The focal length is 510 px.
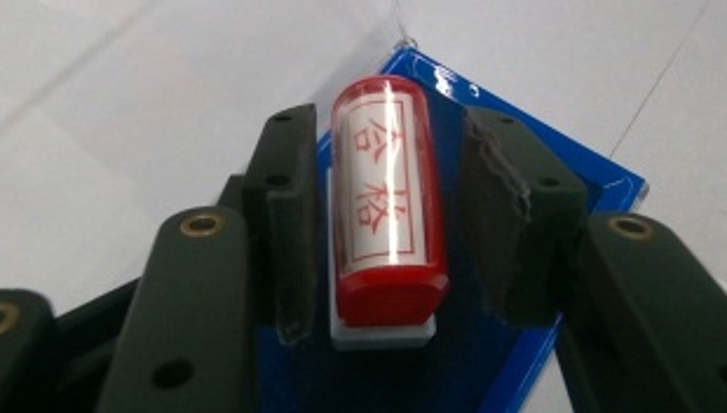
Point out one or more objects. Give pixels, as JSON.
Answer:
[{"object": "red stamp", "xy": [388, 207]}]

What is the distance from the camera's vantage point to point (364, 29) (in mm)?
186

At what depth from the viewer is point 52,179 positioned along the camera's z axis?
158 mm

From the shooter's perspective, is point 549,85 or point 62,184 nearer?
point 62,184

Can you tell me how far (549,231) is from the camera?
79mm

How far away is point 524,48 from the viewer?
18.4 centimetres

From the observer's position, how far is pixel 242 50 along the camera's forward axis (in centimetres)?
18.0

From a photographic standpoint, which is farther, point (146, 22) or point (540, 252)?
point (146, 22)

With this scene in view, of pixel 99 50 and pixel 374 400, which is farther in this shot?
pixel 99 50

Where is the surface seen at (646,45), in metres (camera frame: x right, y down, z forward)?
(0.104, -0.059, 0.187)

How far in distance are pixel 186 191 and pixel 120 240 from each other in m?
0.024

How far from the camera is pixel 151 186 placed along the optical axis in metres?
0.158

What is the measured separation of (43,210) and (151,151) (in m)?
0.037

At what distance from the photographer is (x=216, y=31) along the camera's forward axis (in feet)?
0.601

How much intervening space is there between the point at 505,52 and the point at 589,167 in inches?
2.31

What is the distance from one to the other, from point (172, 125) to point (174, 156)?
12 mm

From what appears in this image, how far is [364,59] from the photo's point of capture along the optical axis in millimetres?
180

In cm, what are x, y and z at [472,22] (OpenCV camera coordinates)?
(4.1, -6.9, 18.9)
